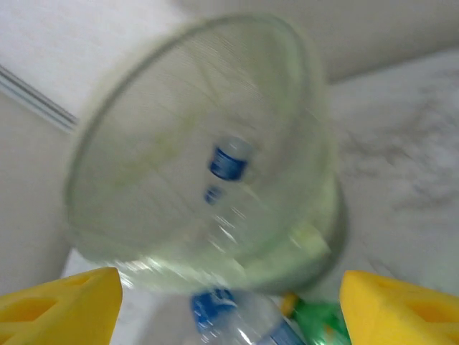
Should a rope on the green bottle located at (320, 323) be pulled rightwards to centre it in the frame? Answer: No
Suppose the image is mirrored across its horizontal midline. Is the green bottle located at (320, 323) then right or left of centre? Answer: Right
